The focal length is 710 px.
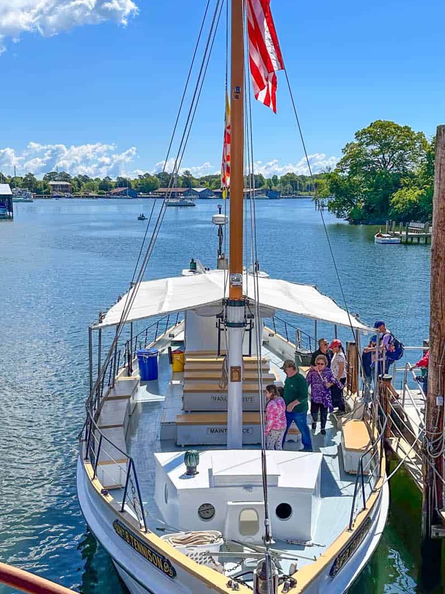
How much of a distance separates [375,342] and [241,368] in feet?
20.3

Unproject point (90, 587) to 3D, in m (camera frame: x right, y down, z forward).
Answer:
(-2.27, 5.02, 12.41)

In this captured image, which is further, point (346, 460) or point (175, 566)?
point (346, 460)

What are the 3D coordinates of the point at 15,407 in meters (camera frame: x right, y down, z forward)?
(-6.57, 3.53, 23.03)

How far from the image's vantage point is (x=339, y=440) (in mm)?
13166

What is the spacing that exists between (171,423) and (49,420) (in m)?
9.69

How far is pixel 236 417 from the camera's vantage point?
37.8 feet

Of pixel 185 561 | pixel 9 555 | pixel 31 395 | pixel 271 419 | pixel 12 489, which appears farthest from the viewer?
pixel 31 395

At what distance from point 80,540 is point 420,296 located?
37.2 m

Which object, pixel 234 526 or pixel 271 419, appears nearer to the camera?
pixel 234 526

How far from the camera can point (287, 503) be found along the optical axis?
957cm

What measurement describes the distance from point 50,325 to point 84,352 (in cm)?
733

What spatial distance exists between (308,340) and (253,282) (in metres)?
13.9

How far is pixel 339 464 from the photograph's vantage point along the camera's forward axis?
40.4 feet

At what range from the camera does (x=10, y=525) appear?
15.0 meters

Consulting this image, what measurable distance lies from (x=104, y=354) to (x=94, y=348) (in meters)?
2.20

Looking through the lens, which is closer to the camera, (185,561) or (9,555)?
(185,561)

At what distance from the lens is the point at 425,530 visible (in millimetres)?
12088

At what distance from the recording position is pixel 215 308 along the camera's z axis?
510 inches

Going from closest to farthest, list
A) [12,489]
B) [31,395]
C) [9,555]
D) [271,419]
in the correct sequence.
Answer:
[271,419] → [9,555] → [12,489] → [31,395]

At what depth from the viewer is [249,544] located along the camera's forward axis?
30.5 feet

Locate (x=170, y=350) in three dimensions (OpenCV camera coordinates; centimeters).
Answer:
(-140, 146, 1934)

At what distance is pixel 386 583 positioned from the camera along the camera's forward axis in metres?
12.3
